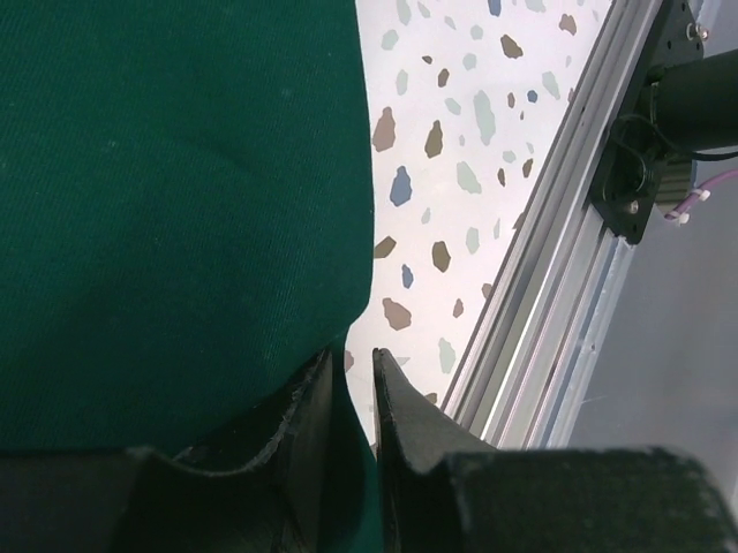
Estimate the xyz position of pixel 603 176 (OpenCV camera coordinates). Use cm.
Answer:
(15.5, -7.0, 30.4)

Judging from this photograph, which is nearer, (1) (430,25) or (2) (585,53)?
(1) (430,25)

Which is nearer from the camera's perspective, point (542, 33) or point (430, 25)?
point (430, 25)

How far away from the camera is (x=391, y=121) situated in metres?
0.204

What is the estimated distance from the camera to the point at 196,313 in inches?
5.33

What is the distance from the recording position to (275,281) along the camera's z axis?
141 mm

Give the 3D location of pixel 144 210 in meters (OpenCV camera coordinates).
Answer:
(-0.067, -0.020, 0.129)

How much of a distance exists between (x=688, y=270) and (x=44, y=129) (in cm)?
48.8

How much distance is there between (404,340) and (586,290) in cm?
16.6

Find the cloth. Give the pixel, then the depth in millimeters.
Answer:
[173, 207], 131 millimeters

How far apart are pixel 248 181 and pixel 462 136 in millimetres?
133

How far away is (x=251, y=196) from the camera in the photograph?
13.9 cm

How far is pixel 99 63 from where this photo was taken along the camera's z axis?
0.121 metres

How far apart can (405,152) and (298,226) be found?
8.8cm

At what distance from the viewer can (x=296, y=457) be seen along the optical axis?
7.4 cm

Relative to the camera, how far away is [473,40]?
0.231 m

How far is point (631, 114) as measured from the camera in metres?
0.314

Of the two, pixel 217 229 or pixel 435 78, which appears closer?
pixel 217 229
